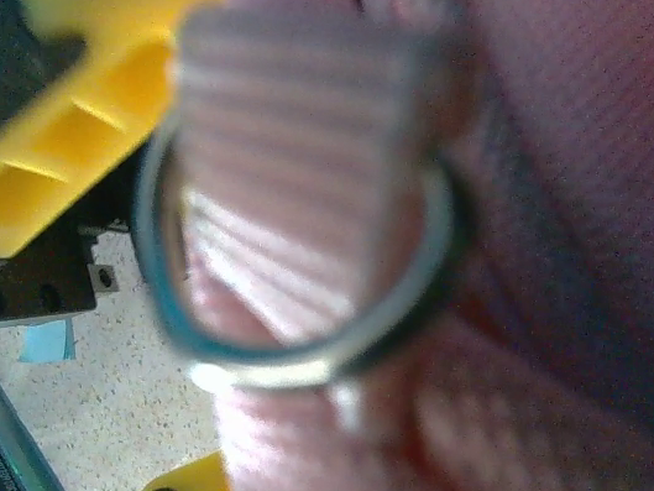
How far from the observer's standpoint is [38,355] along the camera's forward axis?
336mm

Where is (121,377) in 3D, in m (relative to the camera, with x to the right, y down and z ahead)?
(-0.122, 0.078, 0.283)

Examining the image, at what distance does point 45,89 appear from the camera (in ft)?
0.161

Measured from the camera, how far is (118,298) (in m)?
0.284

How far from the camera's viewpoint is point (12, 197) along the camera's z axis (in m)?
0.060

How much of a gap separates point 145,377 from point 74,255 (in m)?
0.162

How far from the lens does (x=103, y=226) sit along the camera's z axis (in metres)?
0.141

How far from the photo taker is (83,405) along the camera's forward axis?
1.020ft

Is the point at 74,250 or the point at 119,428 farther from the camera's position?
the point at 119,428

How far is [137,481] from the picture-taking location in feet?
0.904

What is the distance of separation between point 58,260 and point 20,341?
0.999ft

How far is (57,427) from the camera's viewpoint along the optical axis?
0.332 m

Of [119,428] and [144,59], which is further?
[119,428]

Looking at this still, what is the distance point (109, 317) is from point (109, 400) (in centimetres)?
5.1

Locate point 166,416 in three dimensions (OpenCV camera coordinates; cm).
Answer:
(-8.7, 9.2, 25.8)

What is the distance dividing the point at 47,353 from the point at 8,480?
135mm

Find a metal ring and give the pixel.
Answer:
[299,362]

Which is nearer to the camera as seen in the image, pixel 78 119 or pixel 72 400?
pixel 78 119
